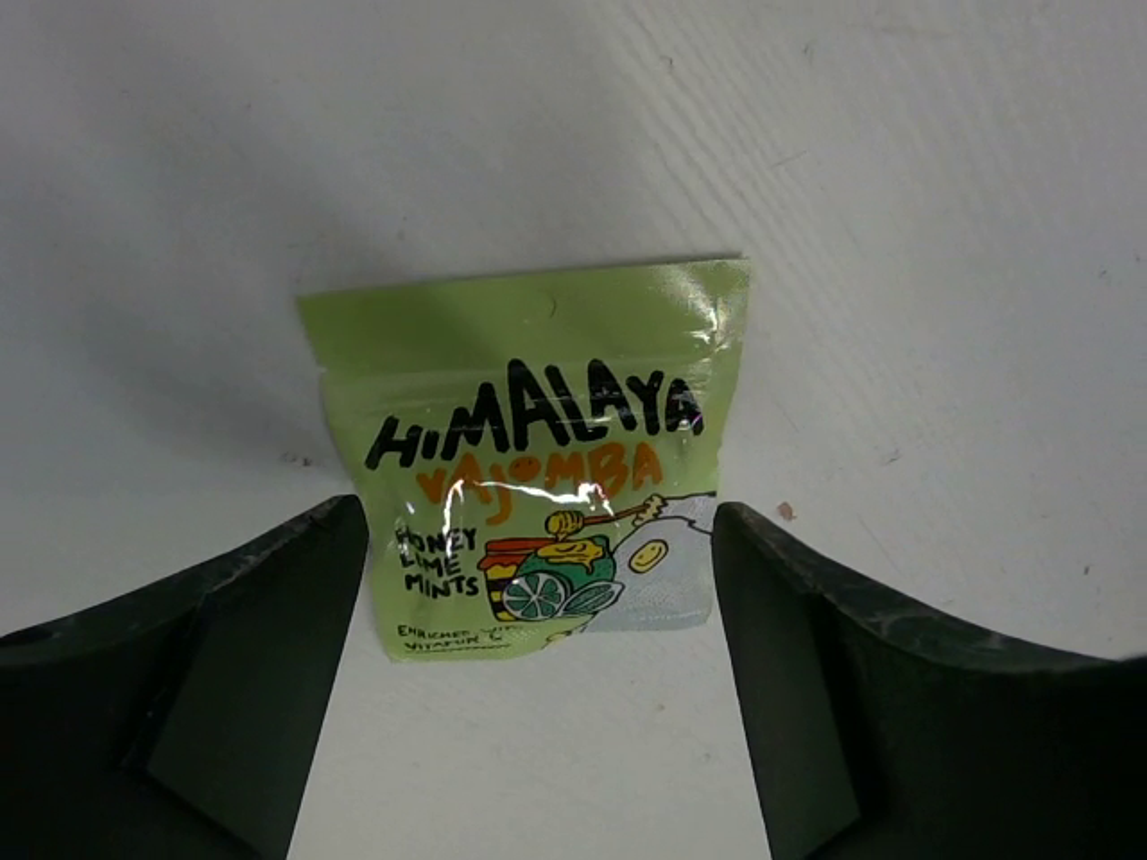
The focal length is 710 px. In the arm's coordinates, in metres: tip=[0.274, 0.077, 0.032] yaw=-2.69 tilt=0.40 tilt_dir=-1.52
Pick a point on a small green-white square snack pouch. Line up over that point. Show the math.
Small green-white square snack pouch: pixel (527, 421)
Going straight down, the gripper lands at: (528, 486)
Error right in the picture ~ 0.000 m
Error up in the picture ~ 0.017 m
Picture right, in the arm's axes = (cos(yaw), sin(yaw)) = (cos(-2.69), sin(-2.69)) = (-0.900, -0.436)
Picture up, in the arm's axes = (-sin(yaw), cos(yaw)) = (0.436, -0.900)
Move = error right * picture right + error up * picture up = 0.000 * (-0.900, -0.436) + 0.017 * (0.436, -0.900) = (0.007, -0.015) m
Target = tip + move = (0.274, 0.077) + (0.007, -0.015) = (0.281, 0.062) m
Length of the move = sqrt(0.007**2 + (-0.015)**2) = 0.017 m
Already lined up (within 0.02 m)? 0.017 < 0.02, so yes
